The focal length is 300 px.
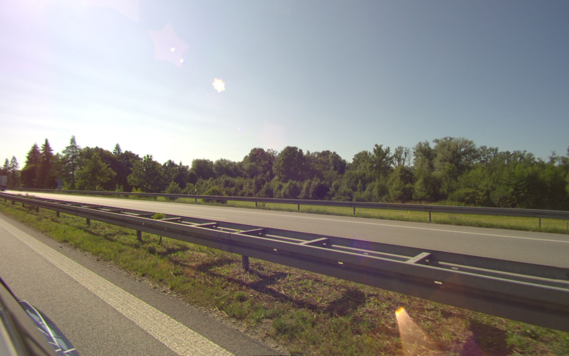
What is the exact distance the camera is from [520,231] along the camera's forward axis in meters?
10.9

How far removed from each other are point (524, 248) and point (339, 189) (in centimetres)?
4732

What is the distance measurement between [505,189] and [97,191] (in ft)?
198

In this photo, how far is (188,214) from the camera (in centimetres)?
1567

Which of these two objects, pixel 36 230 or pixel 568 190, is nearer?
pixel 36 230

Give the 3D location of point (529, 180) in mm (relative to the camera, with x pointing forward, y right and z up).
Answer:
(32815, 27651, -353)

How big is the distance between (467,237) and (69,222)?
44.0 feet

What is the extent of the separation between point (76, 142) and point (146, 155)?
3452 centimetres

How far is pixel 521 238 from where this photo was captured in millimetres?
9057

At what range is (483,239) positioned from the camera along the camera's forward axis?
8.64 metres

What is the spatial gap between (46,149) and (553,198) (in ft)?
340

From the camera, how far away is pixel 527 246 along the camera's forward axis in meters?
7.73

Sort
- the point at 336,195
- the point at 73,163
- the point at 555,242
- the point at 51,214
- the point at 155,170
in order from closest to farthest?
the point at 555,242, the point at 51,214, the point at 155,170, the point at 336,195, the point at 73,163

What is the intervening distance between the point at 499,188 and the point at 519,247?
32.8 m

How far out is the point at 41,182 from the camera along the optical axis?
7771 cm

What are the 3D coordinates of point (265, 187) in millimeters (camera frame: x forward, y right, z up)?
(69405, -3344, -2341)

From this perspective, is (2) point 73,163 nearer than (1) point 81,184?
No

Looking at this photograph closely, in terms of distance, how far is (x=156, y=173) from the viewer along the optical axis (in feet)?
133

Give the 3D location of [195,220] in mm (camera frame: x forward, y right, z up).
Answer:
(12913, -3680, -1832)

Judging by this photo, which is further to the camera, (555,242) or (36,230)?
(36,230)

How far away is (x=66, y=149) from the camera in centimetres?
6407

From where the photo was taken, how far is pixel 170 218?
13490 millimetres

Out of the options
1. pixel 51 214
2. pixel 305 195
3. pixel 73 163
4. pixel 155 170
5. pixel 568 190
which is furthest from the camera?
pixel 73 163
